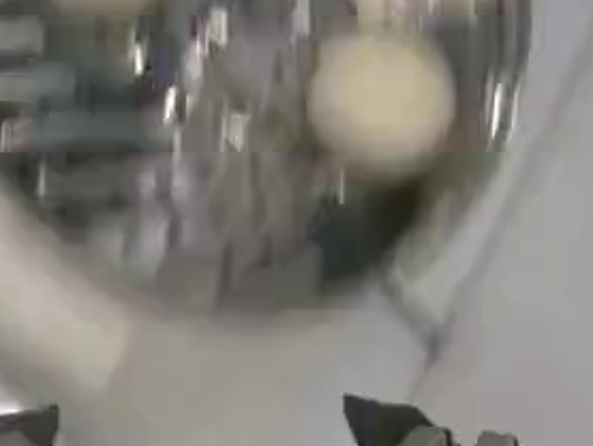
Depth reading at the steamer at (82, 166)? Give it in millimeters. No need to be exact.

322

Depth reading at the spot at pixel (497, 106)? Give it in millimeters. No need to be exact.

361

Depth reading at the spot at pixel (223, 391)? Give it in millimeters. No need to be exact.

513

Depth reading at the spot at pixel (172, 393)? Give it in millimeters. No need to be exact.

493

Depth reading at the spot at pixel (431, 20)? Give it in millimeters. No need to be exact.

405

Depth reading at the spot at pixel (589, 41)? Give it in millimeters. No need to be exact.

716

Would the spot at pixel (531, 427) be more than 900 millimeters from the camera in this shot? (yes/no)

No.

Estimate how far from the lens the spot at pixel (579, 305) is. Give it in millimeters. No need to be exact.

539

